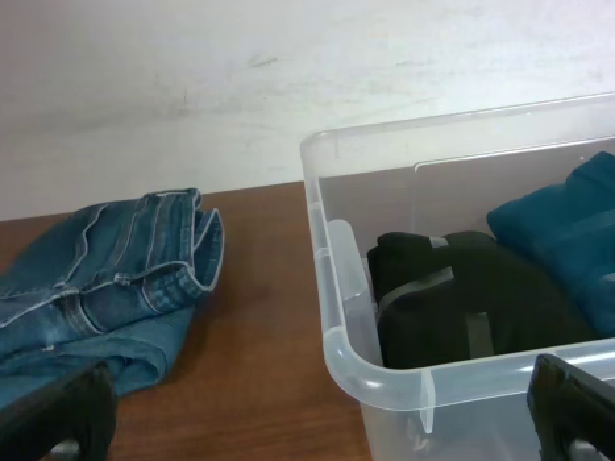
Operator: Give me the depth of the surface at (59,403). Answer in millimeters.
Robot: 78 mm
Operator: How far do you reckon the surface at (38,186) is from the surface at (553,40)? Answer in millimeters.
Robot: 730 mm
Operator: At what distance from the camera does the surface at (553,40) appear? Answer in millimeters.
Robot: 540 mm
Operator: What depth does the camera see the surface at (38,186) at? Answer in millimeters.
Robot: 617 mm
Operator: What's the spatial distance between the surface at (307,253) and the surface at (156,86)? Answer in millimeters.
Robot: 302 mm
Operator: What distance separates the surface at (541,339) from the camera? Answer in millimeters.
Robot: 234 mm
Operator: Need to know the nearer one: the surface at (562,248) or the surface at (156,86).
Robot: the surface at (562,248)
